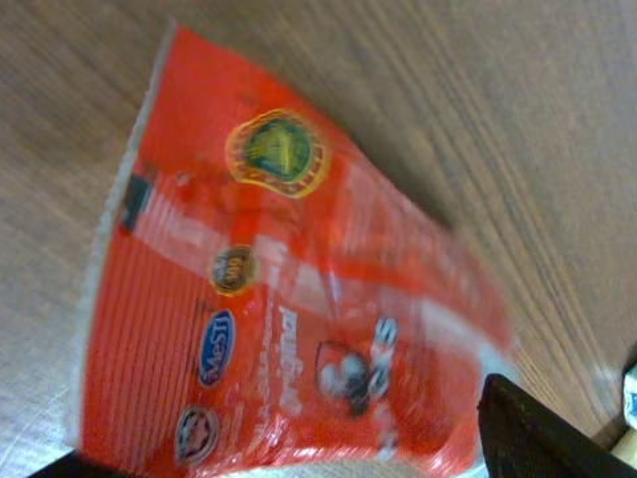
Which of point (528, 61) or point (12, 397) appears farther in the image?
point (528, 61)

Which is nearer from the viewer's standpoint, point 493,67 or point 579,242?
point 493,67

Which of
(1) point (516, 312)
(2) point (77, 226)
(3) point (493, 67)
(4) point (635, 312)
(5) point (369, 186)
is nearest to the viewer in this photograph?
(2) point (77, 226)

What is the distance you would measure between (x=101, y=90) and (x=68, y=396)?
0.09 meters

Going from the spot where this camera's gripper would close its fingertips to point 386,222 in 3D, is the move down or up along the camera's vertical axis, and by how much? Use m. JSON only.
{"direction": "up", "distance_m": 0.041}

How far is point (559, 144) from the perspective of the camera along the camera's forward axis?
216mm

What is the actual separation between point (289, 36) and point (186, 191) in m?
0.06

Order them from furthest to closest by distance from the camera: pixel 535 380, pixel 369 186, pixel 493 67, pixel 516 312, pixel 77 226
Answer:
pixel 535 380 → pixel 516 312 → pixel 493 67 → pixel 369 186 → pixel 77 226

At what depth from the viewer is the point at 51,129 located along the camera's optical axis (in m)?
0.12

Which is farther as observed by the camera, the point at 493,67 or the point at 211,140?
the point at 493,67

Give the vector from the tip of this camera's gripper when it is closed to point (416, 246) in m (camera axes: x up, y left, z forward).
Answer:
(0.031, -0.036, 0.082)

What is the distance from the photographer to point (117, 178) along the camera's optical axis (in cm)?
12.8

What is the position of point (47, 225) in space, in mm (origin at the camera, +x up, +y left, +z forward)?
(4, 75, 122)

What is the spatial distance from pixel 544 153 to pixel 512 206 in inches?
1.29

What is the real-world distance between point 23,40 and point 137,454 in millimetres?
104

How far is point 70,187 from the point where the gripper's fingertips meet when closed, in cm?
9.3

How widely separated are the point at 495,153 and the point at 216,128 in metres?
0.13

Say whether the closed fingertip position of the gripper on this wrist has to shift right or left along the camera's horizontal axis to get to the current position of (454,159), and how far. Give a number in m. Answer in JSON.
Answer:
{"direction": "right", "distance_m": 0.055}

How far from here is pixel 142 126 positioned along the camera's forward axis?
12.7cm

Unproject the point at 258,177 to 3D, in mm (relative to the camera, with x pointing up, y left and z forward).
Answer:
(20, 19, 139)

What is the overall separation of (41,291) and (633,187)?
1.023 feet

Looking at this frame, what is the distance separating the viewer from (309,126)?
14.5cm

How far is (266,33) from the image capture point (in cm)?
13.7

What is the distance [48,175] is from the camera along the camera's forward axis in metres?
0.12

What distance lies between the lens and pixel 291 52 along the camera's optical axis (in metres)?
0.14

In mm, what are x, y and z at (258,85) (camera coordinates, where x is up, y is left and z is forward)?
(48, 19, 137)

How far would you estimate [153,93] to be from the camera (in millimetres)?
126
